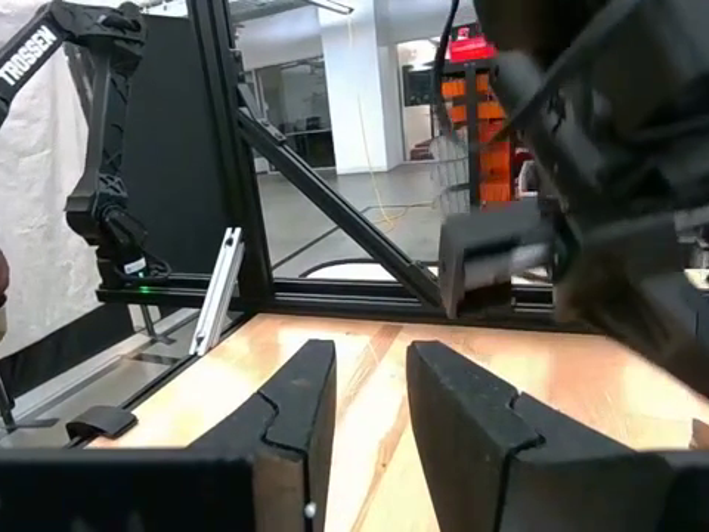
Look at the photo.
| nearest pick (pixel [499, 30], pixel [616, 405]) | pixel [499, 30] |
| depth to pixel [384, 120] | 4.82 m |
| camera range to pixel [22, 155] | 1.83 m |
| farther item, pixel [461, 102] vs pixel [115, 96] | pixel [461, 102] |
